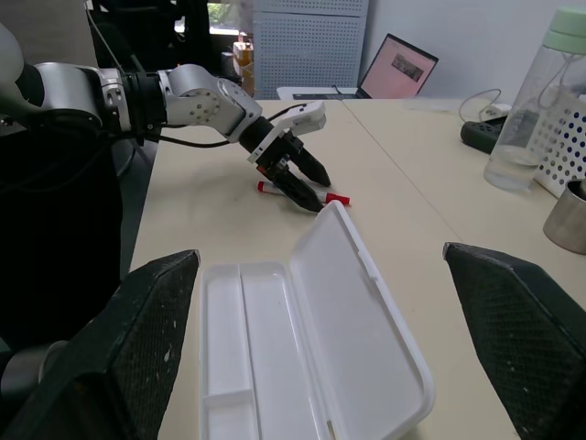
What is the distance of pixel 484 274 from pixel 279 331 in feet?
0.86

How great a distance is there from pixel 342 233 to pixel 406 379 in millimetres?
135

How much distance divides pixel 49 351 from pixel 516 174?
678 mm

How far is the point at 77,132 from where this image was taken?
1.164 ft

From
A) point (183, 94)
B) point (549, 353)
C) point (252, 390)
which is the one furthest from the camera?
point (183, 94)

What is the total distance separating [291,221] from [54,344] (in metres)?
0.31

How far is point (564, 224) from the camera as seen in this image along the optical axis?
1.512 ft

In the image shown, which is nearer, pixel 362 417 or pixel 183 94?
pixel 362 417

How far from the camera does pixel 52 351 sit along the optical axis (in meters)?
0.39

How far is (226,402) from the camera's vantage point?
27.1 centimetres

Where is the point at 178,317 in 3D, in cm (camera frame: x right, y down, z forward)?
(-2.6, 2.3, 8.5)

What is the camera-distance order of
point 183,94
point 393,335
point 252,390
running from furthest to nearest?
1. point 183,94
2. point 252,390
3. point 393,335

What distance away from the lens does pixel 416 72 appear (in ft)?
3.78

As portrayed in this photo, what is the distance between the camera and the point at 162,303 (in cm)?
7.6

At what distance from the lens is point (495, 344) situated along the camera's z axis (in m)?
0.08

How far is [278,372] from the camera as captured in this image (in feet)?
0.96

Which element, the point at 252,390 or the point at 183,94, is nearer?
the point at 252,390

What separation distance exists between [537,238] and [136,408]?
0.55 meters

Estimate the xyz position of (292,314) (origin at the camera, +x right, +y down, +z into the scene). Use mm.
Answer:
(2, 90, 343)

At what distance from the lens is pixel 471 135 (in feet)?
2.30

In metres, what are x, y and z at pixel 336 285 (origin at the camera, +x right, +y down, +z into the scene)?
(0.040, 0.056, 0.311)

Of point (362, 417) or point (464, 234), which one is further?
point (464, 234)

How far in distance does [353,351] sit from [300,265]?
12.7 centimetres
